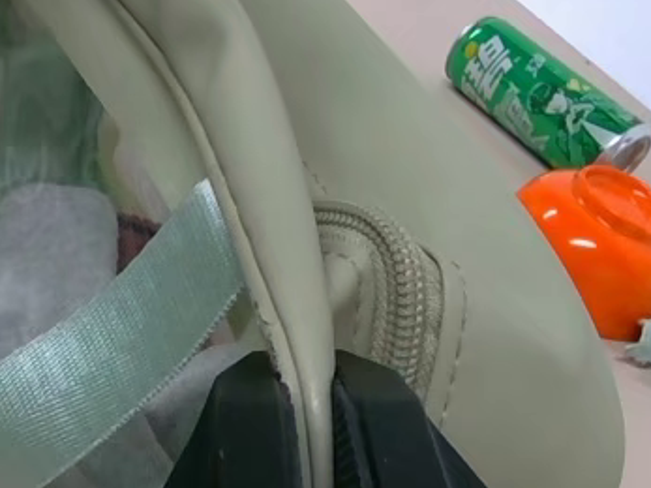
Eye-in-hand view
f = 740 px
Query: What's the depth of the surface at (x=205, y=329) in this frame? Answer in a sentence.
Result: It's 0.101 metres away.
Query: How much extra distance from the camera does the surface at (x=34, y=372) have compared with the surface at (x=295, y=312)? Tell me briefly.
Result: Roughly 0.024 metres.
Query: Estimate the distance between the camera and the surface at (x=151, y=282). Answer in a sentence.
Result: Its depth is about 0.105 metres.
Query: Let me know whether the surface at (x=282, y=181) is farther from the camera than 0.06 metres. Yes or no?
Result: yes
